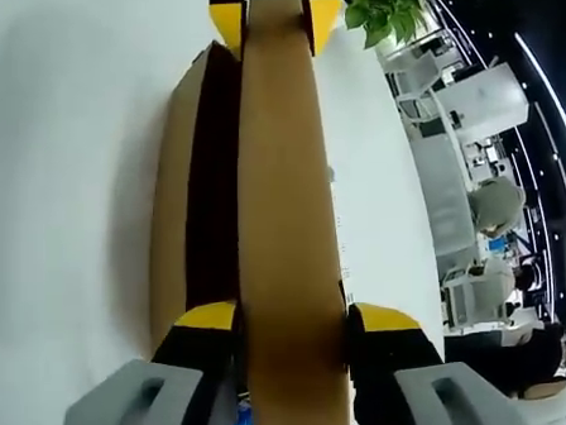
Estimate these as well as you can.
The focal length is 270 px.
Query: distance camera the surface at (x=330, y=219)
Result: Estimated at 4.5 in.
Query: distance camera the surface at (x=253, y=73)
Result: Estimated at 5.5 in.
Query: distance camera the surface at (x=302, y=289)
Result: Estimated at 4.2 in.
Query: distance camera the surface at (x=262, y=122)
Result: Estimated at 5.1 in.
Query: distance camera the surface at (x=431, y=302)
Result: Estimated at 26.9 in.
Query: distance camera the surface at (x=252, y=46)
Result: Estimated at 5.8 in.
